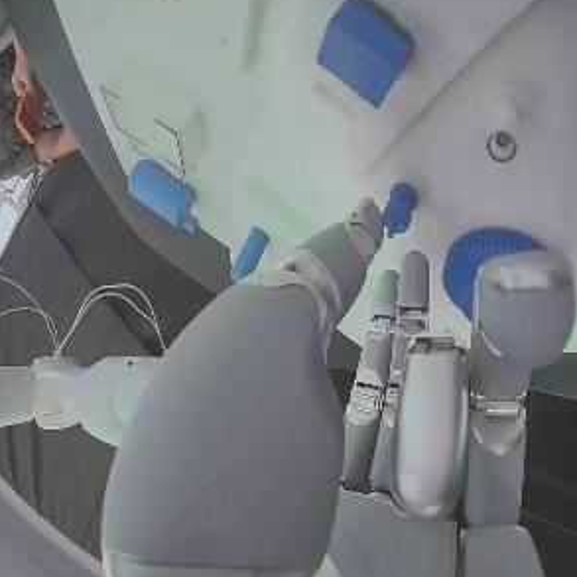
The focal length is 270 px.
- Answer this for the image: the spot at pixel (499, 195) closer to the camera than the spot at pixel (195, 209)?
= yes
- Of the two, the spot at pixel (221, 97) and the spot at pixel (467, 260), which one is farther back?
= spot at pixel (221, 97)
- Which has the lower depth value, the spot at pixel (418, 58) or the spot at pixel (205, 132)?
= spot at pixel (418, 58)
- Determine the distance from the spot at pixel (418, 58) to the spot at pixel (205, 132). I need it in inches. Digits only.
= 5.6
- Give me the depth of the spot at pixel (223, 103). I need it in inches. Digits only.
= 5.4
